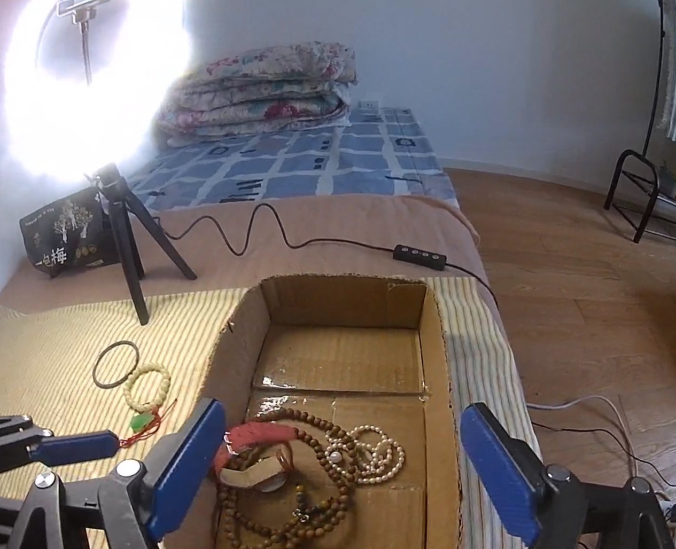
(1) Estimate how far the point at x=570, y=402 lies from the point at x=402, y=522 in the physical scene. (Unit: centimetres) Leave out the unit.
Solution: 59.9
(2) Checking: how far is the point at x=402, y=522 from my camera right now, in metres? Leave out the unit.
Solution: 0.178
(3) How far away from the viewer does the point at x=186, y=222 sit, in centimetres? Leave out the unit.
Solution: 55.8
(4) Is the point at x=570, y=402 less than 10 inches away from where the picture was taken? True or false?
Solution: false
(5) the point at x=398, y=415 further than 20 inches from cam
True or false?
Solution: false
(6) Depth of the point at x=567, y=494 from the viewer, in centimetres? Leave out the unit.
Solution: 5.7
